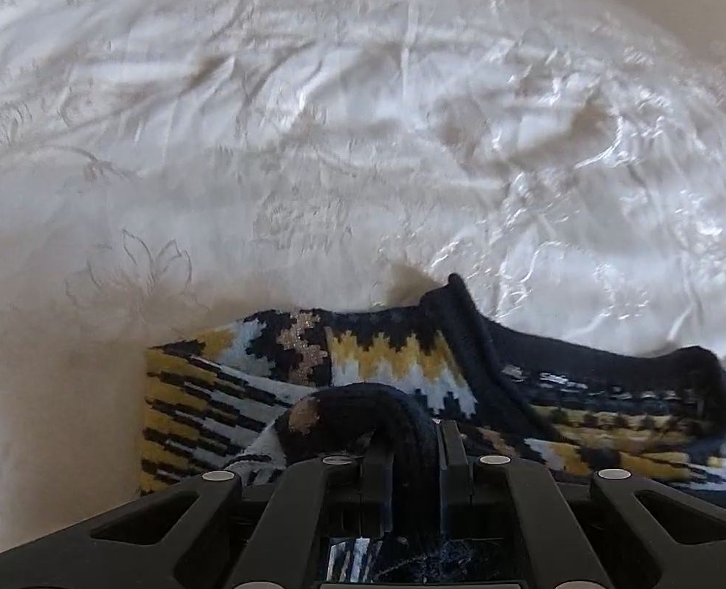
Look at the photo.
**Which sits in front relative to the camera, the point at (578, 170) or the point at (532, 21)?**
the point at (578, 170)

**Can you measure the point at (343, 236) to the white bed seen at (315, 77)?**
0.167 m

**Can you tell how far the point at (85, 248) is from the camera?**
0.264 m

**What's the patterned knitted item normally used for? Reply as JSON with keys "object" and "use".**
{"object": "patterned knitted garment", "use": "worn on the body as clothing"}

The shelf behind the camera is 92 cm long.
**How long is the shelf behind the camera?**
The shelf is 92 cm long.

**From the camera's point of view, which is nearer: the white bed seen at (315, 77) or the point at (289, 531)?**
the point at (289, 531)

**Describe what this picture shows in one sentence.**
A black gripper is holding part of a knitted garment with a navy, yellow and pale blue-grey pattern, lying on shiny, pale floral fabric.

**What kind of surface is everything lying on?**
It's a shiny, wrinkled, pale fabric with a floral pattern.

